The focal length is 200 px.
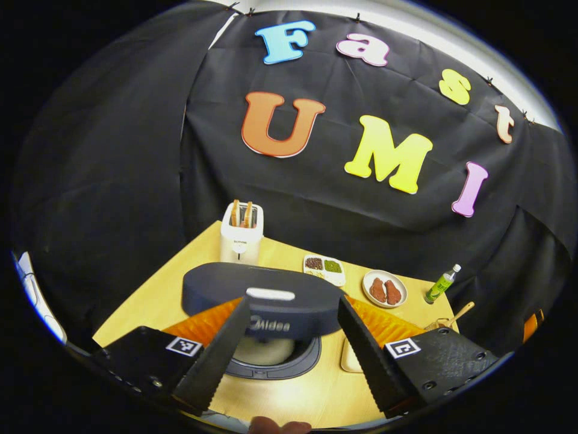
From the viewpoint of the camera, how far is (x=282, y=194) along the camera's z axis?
773 mm

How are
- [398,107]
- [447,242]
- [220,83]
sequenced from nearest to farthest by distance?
[398,107], [220,83], [447,242]

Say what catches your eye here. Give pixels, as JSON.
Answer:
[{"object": "dark rice cooker", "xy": [273, 353]}, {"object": "white button", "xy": [270, 293]}]

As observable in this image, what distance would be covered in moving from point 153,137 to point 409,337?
0.90 meters

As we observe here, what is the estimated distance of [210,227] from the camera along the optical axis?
768mm

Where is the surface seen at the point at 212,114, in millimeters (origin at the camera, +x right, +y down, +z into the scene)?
(-335, -492, 667)

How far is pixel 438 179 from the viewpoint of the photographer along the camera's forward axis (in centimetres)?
61.5

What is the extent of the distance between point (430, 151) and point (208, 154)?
93.7 centimetres

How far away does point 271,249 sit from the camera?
0.70m

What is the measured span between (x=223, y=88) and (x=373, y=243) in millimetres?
1024

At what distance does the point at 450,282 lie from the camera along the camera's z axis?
0.45m

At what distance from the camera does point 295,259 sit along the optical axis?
26.48 inches

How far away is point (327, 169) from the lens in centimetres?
70.8

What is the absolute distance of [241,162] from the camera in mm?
756

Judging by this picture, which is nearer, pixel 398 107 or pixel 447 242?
pixel 398 107

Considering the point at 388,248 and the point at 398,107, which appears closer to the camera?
the point at 398,107

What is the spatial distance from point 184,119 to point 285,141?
0.48 meters

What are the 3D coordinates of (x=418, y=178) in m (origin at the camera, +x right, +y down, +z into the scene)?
(0.526, -0.184, 0.642)
